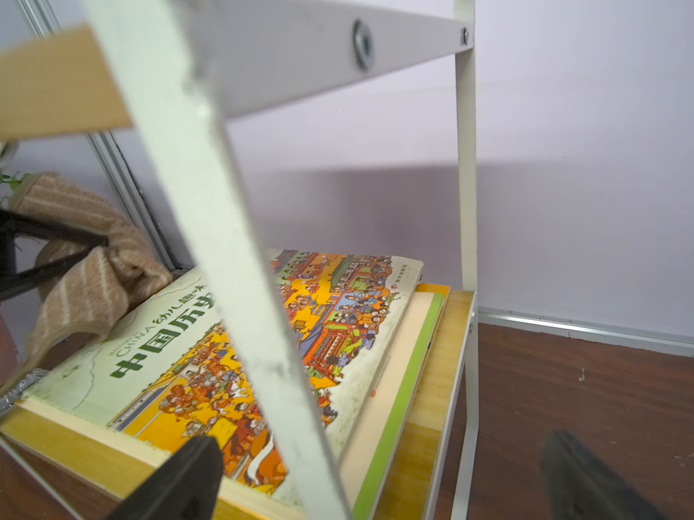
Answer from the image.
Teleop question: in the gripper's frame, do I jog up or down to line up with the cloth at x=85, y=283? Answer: down
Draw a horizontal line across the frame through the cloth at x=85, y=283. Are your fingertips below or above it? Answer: below
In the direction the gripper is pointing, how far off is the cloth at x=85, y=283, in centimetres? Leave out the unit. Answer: 15.9
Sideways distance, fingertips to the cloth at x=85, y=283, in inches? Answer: 8.6 left
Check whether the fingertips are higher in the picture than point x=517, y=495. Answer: yes
